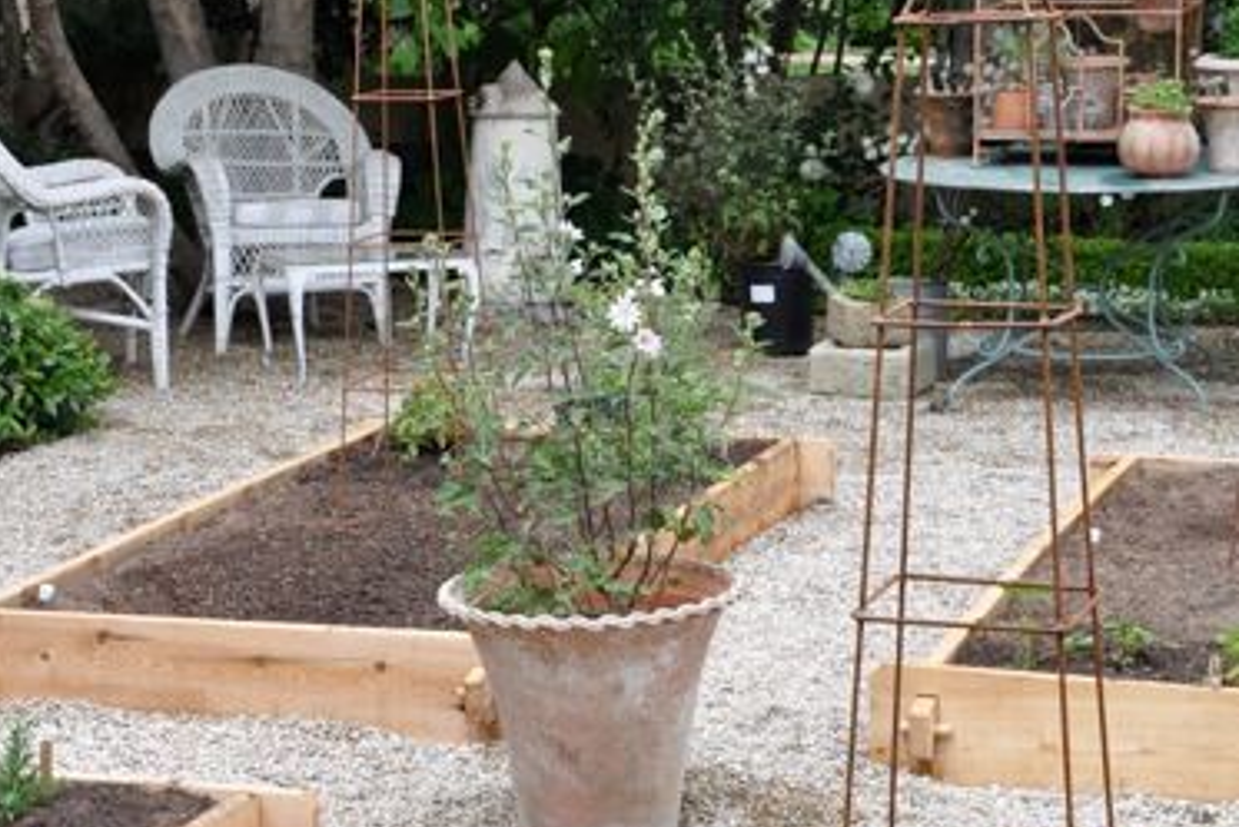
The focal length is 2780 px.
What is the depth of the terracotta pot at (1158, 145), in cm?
810.9
